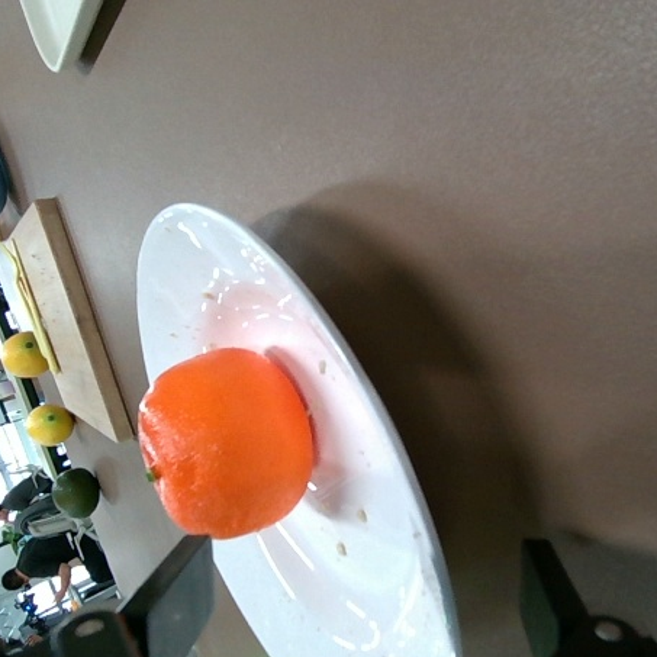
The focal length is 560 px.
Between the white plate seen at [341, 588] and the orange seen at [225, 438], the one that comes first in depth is the orange.
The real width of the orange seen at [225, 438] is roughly 6 centimetres.
